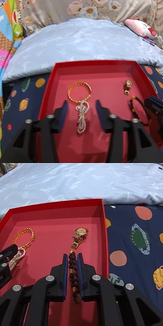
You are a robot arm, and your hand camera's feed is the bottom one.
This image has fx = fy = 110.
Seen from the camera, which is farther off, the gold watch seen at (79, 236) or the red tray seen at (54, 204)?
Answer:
the red tray
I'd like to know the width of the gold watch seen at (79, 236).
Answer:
about 0.020 metres
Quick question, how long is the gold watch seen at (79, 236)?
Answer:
about 0.041 metres
